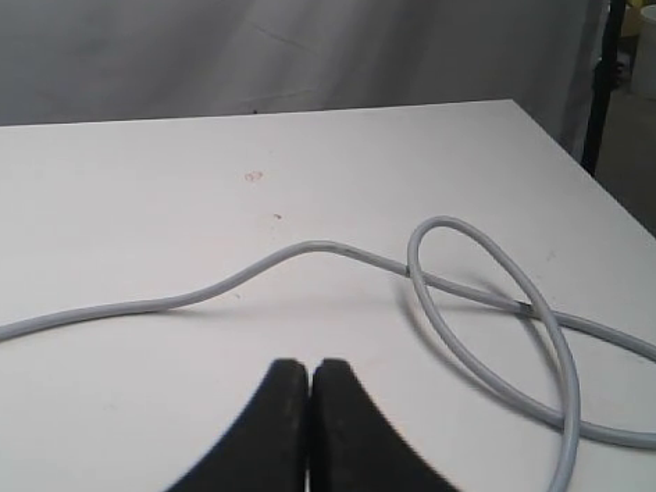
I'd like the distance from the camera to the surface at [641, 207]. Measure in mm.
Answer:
1975 mm.
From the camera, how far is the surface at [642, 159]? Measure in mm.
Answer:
2223 mm.
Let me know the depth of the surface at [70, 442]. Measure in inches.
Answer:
13.0 in.
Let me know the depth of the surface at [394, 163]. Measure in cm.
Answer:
58.0 cm.
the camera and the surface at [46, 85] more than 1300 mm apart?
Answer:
No.
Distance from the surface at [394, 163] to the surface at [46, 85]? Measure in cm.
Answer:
54.5 cm.
